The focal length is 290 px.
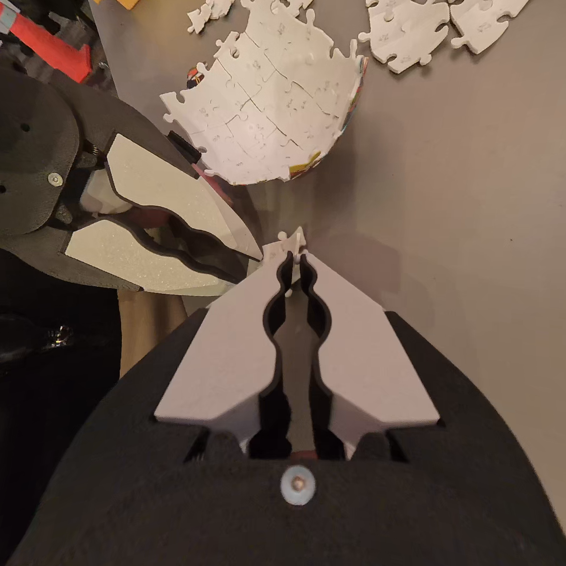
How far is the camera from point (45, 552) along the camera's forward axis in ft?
0.153

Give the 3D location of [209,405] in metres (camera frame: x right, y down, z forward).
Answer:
(-0.016, 0.028, 0.067)

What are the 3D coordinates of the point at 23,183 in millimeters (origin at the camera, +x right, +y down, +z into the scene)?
(-119, -46, 142)

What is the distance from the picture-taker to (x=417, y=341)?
0.082 m

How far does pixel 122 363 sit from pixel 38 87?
17.8 centimetres

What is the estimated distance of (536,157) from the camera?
120 millimetres

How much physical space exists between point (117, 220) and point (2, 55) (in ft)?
0.257

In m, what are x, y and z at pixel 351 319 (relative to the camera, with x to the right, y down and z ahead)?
(0.022, 0.011, 0.091)

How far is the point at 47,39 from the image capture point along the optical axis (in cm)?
214.1

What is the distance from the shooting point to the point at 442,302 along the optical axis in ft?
0.421

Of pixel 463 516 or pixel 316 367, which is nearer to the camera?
pixel 463 516

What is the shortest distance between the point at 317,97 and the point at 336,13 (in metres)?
0.073

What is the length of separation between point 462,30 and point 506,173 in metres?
0.082

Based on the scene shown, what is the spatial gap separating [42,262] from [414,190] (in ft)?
0.625

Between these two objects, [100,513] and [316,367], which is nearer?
[100,513]

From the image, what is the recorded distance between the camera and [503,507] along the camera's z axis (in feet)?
0.160

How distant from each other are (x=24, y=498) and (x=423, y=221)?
259 millimetres

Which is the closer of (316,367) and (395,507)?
(395,507)

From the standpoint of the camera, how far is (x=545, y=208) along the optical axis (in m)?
0.115

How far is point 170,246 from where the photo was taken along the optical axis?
0.769ft

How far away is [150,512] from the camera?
0.154 ft
